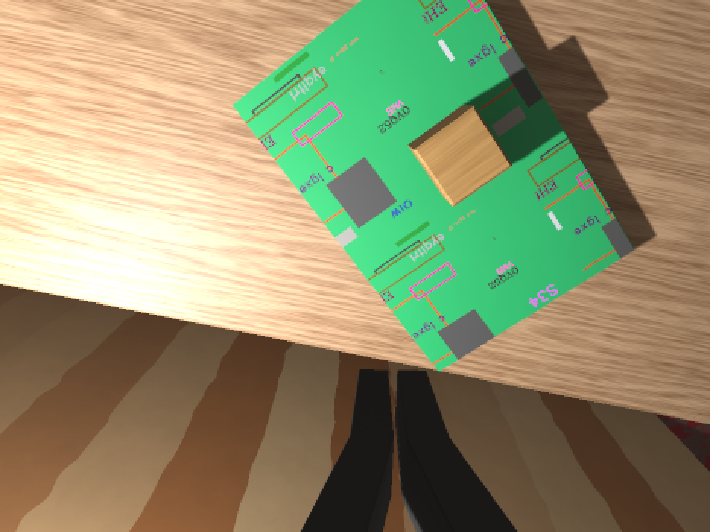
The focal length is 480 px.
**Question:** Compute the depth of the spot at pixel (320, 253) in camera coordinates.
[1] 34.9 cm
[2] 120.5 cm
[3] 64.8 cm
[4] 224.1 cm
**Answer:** 1

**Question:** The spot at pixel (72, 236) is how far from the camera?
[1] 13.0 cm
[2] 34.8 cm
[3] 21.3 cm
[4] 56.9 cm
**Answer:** 2

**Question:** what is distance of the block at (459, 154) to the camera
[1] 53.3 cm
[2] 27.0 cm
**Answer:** 2

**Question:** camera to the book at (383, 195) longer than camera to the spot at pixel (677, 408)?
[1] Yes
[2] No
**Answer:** 2

